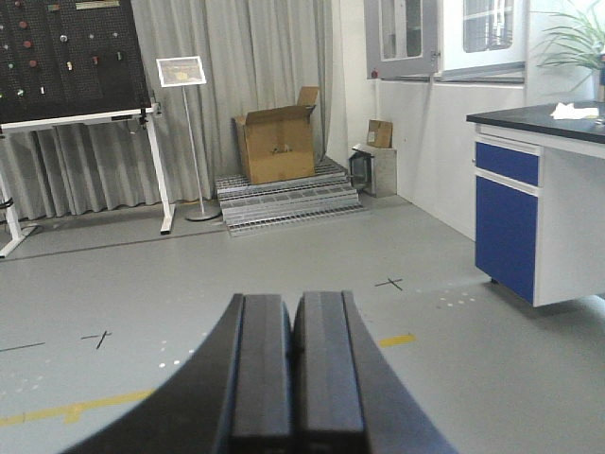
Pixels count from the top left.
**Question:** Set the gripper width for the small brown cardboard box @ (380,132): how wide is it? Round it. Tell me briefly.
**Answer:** Around 19 cm, I'd say.

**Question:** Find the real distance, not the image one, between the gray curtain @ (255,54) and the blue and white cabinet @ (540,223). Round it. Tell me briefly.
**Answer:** 272 cm

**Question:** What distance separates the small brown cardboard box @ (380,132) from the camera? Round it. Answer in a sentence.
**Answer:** The camera is 350 cm from the small brown cardboard box @ (380,132).

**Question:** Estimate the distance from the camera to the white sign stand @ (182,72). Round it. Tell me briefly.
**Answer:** Roughly 316 cm from the viewpoint.

